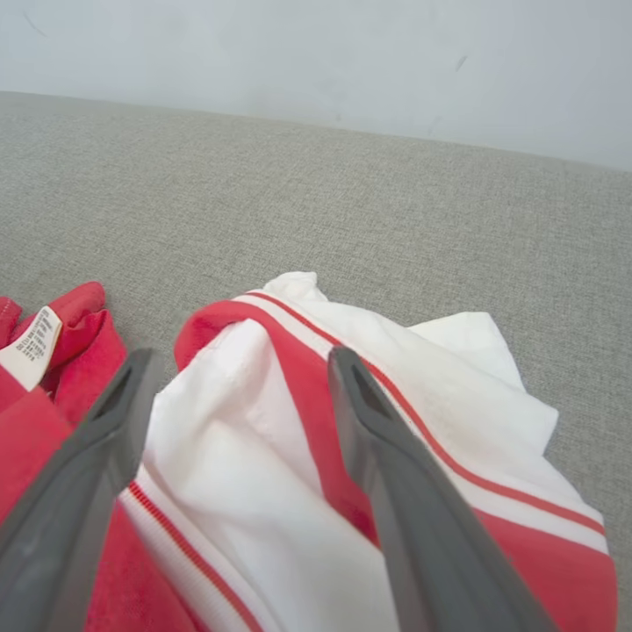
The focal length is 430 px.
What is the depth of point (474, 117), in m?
0.408
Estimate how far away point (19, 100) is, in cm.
44.3
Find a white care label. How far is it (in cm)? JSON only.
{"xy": [24, 358], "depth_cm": 17.7}
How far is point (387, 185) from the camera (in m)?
0.261
